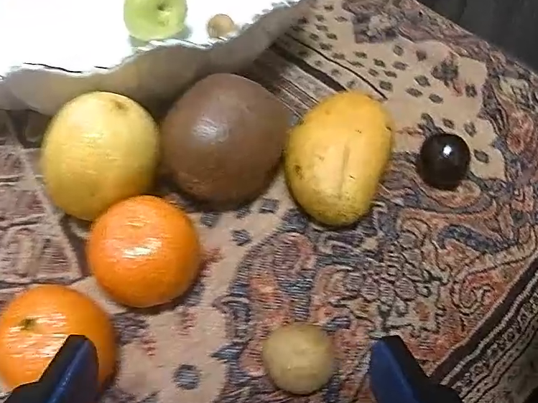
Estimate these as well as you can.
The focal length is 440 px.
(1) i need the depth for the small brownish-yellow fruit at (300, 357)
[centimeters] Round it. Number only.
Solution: 15
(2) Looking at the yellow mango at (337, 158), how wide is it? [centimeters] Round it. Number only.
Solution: 5
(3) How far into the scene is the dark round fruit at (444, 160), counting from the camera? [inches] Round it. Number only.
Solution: 8
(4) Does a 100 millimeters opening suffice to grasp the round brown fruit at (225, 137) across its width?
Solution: Yes.
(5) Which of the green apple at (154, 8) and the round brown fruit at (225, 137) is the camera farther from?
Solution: green apple
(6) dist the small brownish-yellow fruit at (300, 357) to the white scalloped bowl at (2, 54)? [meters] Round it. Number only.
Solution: 0.30
